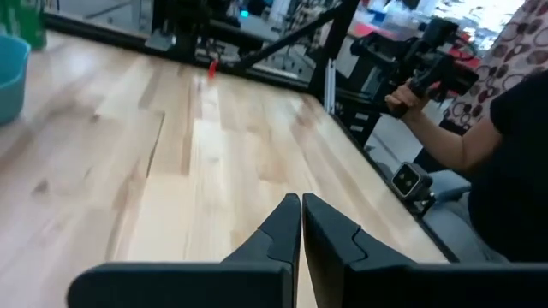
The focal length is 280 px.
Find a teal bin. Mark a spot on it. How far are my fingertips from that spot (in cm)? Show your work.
Where the fingertips would meet: pixel (302, 204), depth ≈ 11.0 cm
Teal bin: pixel (14, 46), depth ≈ 30.7 cm
Ahead = object depth - fingertip depth = 30.7 - 11.0 = 19.7 cm
Right of the fingertips ≈ -30.3 cm
Down from the fingertips ≈ -14.2 cm
Distance = √(ahead² + right² + down²) = √(19.7² + (-30.3)² + (-14.2)²) = 38.8 cm
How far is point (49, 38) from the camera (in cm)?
49.4
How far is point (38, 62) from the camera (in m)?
0.415
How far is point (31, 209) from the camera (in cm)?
22.1
